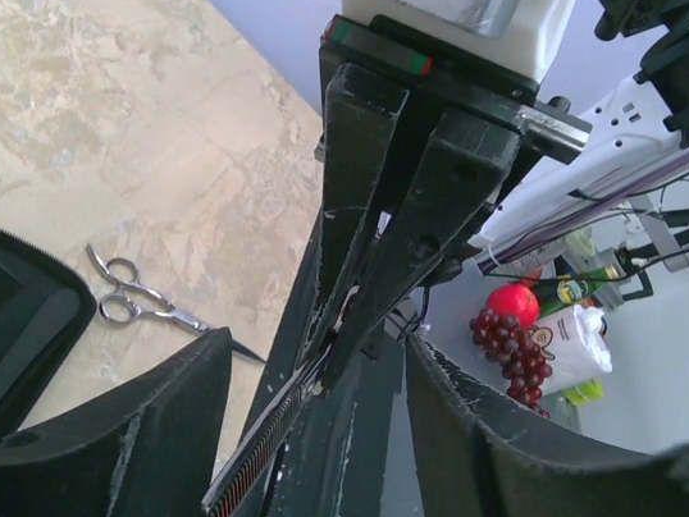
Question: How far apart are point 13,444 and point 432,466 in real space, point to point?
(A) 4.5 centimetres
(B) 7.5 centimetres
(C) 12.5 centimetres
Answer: (B) 7.5 centimetres

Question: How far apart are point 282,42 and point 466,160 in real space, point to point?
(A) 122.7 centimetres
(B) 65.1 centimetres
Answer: (B) 65.1 centimetres

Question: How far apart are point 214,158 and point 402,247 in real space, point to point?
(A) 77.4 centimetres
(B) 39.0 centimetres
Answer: (B) 39.0 centimetres

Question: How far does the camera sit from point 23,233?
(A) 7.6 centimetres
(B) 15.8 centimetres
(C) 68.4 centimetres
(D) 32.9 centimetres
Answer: (D) 32.9 centimetres

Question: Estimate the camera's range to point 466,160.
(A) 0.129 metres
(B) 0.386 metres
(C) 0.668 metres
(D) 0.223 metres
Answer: (A) 0.129 metres

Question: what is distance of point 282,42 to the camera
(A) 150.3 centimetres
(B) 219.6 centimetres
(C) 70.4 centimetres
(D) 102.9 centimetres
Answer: (C) 70.4 centimetres

